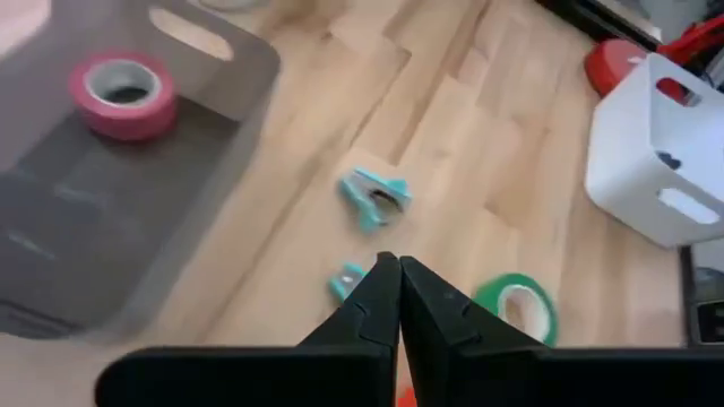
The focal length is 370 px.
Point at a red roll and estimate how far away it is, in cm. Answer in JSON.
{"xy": [121, 84], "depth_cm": 27.2}
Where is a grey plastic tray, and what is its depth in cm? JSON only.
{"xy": [109, 204], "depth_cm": 25.0}
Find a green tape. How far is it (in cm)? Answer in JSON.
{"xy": [514, 287], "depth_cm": 32.0}
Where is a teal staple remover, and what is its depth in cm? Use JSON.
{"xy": [368, 190], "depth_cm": 32.8}
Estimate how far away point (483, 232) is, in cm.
36.8
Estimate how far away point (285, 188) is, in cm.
30.7
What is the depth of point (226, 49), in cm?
34.9
